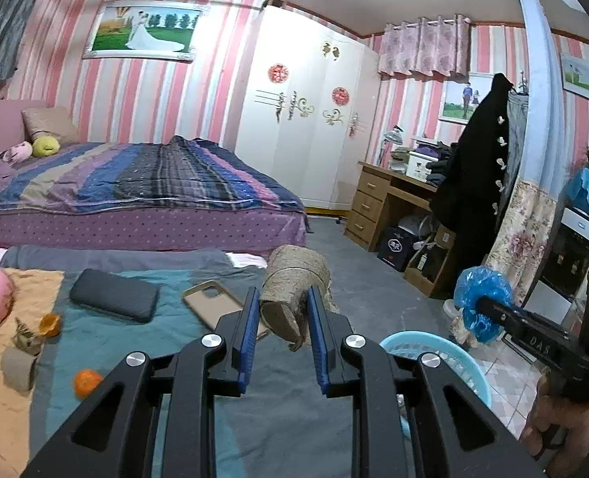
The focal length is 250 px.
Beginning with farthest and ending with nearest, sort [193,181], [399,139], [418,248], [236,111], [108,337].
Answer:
[236,111], [399,139], [418,248], [193,181], [108,337]

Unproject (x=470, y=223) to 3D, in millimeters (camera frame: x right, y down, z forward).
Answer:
(1060, -86, 1240)

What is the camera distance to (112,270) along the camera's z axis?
0.368 metres

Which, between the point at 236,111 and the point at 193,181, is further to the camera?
the point at 236,111

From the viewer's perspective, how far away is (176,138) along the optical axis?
2.317m

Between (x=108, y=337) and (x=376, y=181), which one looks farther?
(x=376, y=181)

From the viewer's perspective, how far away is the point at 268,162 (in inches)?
93.85

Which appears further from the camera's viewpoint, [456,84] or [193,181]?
[456,84]

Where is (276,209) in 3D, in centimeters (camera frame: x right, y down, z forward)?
(-7.5, -12.4, 105.4)

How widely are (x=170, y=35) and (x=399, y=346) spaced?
316.5 centimetres

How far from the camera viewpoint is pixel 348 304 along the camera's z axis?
4.498 ft

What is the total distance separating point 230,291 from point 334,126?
8.362 feet

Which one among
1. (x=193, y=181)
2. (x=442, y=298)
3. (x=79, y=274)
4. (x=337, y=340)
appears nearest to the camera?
(x=337, y=340)

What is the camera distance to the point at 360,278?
1713mm

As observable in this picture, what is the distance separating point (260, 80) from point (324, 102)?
0.727m

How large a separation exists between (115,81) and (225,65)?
1.277 meters

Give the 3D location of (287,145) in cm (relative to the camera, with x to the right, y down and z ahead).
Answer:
(-6.3, -94.1, 239.9)

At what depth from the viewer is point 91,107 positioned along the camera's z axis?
5.744 ft

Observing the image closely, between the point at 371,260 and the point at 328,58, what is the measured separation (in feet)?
6.958

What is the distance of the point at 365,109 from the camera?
2.625m

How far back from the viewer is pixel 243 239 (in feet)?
3.345

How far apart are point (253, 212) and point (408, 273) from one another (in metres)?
1.401

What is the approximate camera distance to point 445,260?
1.523 m
